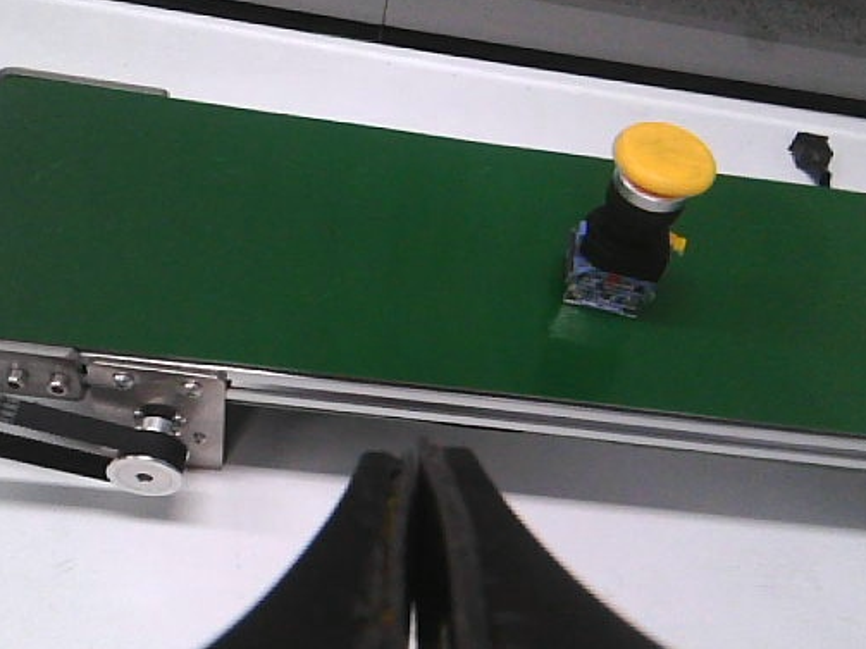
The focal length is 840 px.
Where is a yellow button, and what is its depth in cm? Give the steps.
Position in the image: (663, 159)
Endpoints: (615, 160), (713, 160)
Size in pixels = 713 - 615 = 98 px
Actual size: about 3.5 cm
Depth = focal length * actual size / size in pixels = 840 * 3.5 / 98 = 30.0 cm
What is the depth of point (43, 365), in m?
0.30
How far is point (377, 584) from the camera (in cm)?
8.1
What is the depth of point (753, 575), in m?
0.37
